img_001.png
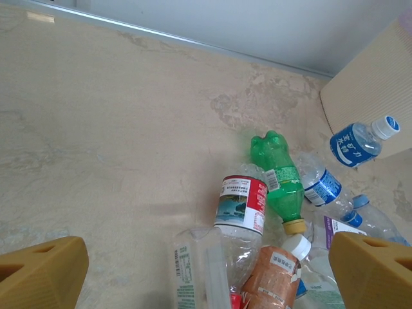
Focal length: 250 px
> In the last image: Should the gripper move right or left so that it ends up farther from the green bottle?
left
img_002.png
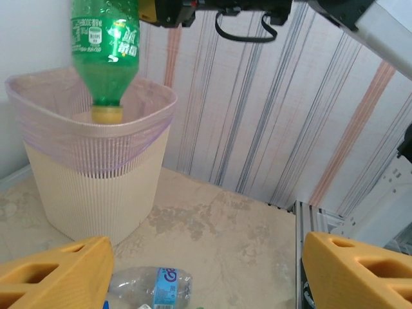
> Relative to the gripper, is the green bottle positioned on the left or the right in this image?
left
